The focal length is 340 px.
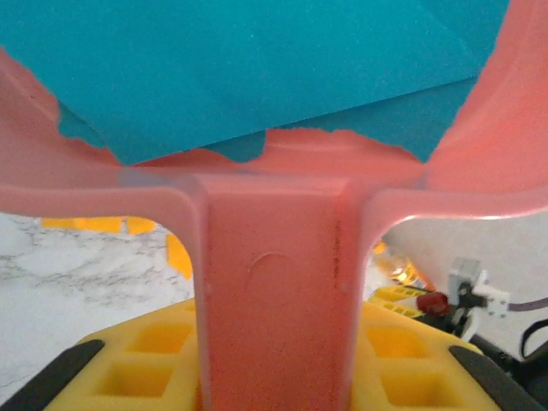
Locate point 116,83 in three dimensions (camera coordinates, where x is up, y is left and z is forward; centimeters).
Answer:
(2.3, 3.0, 6.4)

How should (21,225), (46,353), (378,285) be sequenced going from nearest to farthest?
(46,353) → (21,225) → (378,285)

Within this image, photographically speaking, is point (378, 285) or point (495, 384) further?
point (378, 285)

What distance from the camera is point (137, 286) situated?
1.287 ft

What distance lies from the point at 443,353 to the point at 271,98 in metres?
0.058

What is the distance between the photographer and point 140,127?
66 millimetres

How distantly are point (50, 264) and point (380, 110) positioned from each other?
38.1 cm

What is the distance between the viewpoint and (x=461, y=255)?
738 mm

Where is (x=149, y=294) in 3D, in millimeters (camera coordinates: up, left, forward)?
(-109, 147, 398)

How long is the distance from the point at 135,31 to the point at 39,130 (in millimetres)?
28

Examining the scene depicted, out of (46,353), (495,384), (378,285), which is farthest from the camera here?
(378,285)

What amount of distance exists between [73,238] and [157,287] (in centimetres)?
11.0

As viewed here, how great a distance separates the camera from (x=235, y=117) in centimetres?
6.6

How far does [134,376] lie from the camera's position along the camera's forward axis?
0.061 m

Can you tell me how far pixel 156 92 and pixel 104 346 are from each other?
1.96 inches

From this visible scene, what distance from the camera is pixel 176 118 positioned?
6.6 centimetres

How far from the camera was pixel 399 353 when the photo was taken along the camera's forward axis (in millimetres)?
71

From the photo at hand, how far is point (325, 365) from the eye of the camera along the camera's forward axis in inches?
2.29

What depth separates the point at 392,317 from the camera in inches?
2.91

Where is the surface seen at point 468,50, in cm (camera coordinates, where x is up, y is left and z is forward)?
(2.9, -3.8, 6.3)

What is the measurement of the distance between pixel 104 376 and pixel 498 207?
0.070 metres

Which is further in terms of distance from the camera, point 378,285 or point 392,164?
point 378,285

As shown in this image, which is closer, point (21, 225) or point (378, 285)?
point (21, 225)
